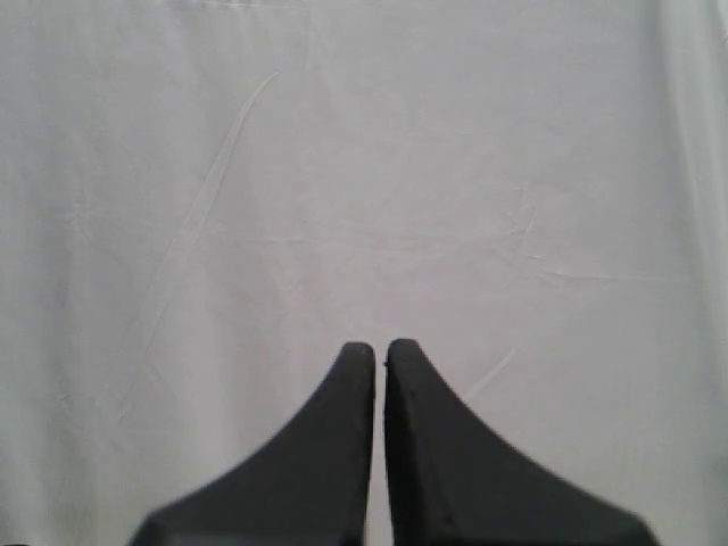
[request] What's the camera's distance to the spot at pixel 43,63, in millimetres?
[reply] ~831 mm
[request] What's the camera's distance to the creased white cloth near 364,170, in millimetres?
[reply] ~787 mm
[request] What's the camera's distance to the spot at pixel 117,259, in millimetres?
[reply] ~798 mm
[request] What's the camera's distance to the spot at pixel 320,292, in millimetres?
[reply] ~774 mm
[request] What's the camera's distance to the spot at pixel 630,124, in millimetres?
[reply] ~767 mm
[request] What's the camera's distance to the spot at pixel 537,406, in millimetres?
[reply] ~738 mm
